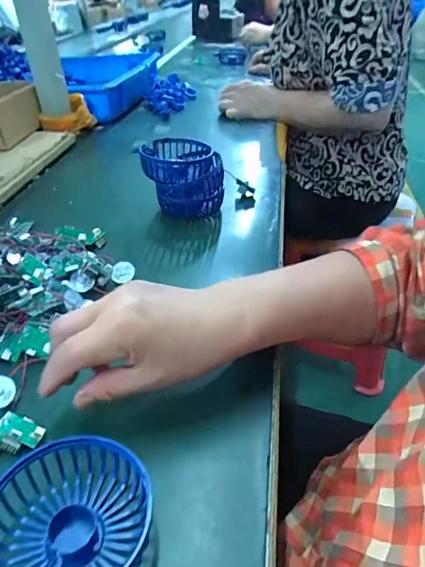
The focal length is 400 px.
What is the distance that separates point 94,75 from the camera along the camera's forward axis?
39.02 inches

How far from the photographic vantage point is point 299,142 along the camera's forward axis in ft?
2.754

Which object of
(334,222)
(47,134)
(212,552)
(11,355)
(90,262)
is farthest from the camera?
(334,222)

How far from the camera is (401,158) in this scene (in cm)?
83.2

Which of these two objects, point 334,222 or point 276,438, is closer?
point 276,438

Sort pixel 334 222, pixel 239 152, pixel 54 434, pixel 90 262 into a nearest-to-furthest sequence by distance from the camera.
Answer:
1. pixel 54 434
2. pixel 90 262
3. pixel 239 152
4. pixel 334 222

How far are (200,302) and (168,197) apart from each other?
245 mm

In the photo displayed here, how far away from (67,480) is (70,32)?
2411 mm

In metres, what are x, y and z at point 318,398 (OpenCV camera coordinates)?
(0.155, 0.170, 0.589)

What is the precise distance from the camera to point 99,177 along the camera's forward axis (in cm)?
65.5

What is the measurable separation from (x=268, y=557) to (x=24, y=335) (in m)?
0.241

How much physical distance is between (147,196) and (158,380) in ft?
1.225

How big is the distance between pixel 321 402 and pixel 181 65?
3.177 feet

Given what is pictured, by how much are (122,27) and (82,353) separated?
7.468 feet

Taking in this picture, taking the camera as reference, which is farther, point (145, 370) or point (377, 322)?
point (377, 322)

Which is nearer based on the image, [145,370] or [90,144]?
[145,370]

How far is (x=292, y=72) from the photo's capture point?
744mm

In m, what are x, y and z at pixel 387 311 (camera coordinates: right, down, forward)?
(0.144, 0.023, 0.335)

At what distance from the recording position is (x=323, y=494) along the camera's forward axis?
1.223ft

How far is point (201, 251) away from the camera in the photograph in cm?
46.9

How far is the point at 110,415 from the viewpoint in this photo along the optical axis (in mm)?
286

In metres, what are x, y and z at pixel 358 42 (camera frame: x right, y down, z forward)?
(0.215, -0.356, 0.608)

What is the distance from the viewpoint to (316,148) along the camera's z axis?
0.819 metres
